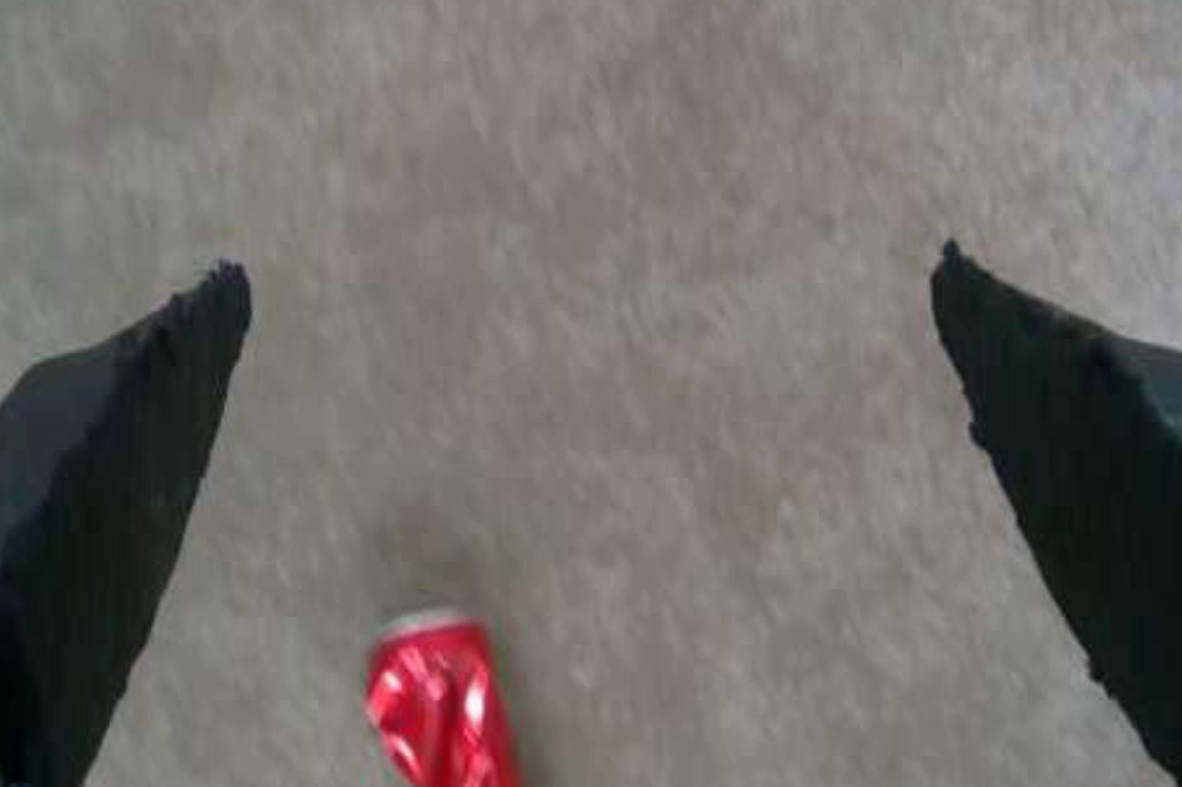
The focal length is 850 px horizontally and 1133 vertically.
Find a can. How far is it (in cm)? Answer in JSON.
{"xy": [447, 751], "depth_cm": 33.7}
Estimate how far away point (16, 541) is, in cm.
7.2
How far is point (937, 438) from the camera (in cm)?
42.5
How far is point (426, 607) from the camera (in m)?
0.394
